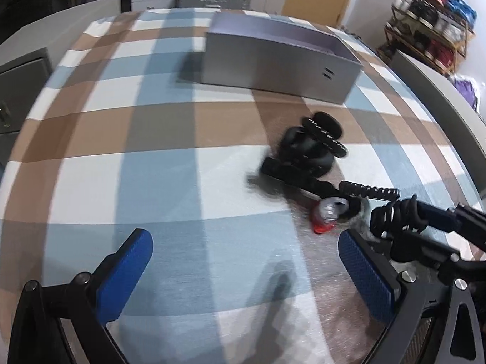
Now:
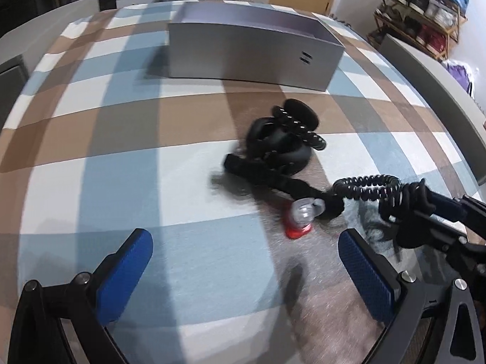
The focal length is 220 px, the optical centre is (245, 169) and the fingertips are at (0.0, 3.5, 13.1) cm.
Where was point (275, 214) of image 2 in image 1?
[304, 212]
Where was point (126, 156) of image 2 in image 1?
[164, 154]
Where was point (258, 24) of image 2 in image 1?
[284, 39]
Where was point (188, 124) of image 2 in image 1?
[223, 128]
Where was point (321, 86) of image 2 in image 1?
[339, 100]
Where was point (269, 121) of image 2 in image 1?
[300, 130]
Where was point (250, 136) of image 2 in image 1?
[283, 142]
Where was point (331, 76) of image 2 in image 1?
[348, 90]
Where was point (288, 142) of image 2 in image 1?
[317, 149]
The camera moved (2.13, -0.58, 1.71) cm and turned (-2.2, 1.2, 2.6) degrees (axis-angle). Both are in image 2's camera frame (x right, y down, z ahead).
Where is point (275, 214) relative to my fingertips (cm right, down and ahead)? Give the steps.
In image 1: (304, 212)
Lens distortion: too large to triangulate
Depth ≈ 14.4 cm
Right of the camera = (x − centre x) × depth ÷ focal length = (275 − 245) × 14.4 ÷ 220 = 2.0 cm
Down from the camera = (y − centre y) × depth ÷ focal length = (214 − 169) × 14.4 ÷ 220 = 2.9 cm
Offset = (right, down, depth) − fingertips = (2.0, 2.9, 14.4) − (0.0, 3.5, 13.1) = (2.0, -0.6, 1.3) cm
Is that point where the fingertips would close? maybe
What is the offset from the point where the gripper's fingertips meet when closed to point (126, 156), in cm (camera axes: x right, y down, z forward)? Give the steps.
In image 1: (164, 154)
Lens distortion: too large to triangulate
Depth ≈ 15.0 cm
Right of the camera ≈ -9.0 cm
Down from the camera ≈ -1.0 cm
Offset = (right, down, depth) − fingertips = (-9.0, -1.0, 15.0) − (0.0, 3.5, 13.1) = (-9.0, -4.5, 1.9) cm
Is that point where the fingertips would close? no
